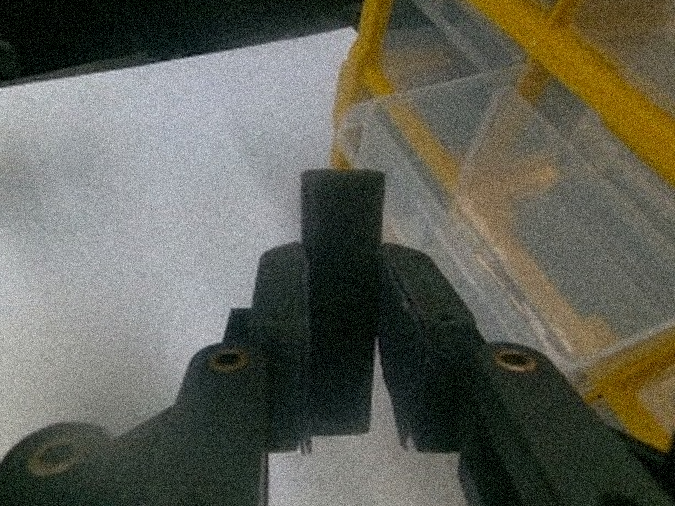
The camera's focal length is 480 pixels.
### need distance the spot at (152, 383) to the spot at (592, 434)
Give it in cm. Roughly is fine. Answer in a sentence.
distance from the spot at (152, 383) to the spot at (592, 434) is roughly 30 cm

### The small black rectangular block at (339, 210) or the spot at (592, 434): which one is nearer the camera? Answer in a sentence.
Of the small black rectangular block at (339, 210) and the spot at (592, 434), the camera is closer to the spot at (592, 434).

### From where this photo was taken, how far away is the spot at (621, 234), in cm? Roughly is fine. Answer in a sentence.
In this image, the depth of the spot at (621, 234) is roughly 19 cm.

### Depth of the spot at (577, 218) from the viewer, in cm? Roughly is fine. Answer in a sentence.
The depth at the spot at (577, 218) is 20 cm.

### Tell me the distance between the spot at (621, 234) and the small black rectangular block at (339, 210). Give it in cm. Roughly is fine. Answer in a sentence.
The distance separating the spot at (621, 234) and the small black rectangular block at (339, 210) is roughly 14 cm.

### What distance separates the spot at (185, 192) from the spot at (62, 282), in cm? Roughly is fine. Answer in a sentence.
The distance separating the spot at (185, 192) and the spot at (62, 282) is roughly 12 cm.

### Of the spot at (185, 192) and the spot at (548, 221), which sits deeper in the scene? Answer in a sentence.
Out of the spot at (185, 192) and the spot at (548, 221), the one further from the camera is the spot at (185, 192).

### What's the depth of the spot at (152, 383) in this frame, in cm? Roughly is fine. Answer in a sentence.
The depth of the spot at (152, 383) is 31 cm.

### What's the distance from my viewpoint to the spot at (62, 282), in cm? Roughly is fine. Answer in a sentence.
The depth of the spot at (62, 282) is 34 cm.

